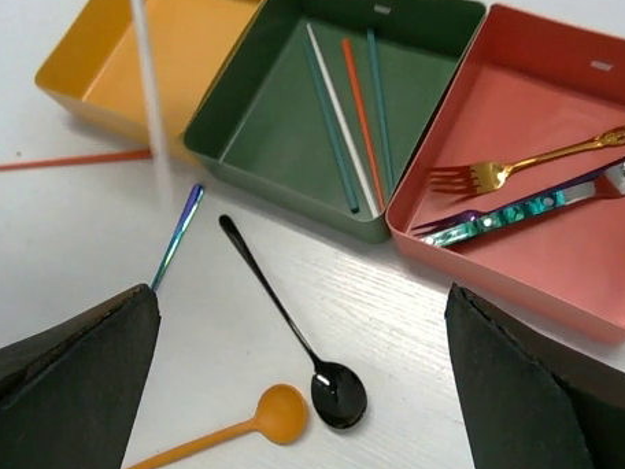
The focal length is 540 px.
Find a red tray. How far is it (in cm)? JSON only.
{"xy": [540, 84], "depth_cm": 44.8}
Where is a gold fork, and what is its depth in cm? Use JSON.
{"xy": [470, 180], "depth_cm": 42.8}
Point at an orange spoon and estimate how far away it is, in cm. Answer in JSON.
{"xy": [283, 410], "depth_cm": 39.4}
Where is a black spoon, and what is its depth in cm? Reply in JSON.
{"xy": [340, 402], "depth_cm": 37.9}
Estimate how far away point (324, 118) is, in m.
0.480
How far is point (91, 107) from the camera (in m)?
0.479
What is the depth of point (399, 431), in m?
0.382
